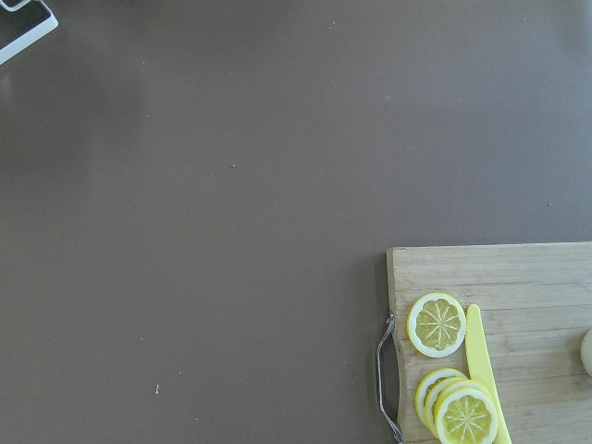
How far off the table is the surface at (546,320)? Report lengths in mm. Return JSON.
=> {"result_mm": 17}
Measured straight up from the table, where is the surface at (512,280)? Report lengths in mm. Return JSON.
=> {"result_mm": 16}
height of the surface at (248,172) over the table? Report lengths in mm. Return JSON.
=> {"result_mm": 0}
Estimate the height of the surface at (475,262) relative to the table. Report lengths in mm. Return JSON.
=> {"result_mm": 16}
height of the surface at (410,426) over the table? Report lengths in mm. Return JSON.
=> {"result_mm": 17}
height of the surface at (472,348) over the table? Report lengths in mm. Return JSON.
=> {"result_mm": 22}
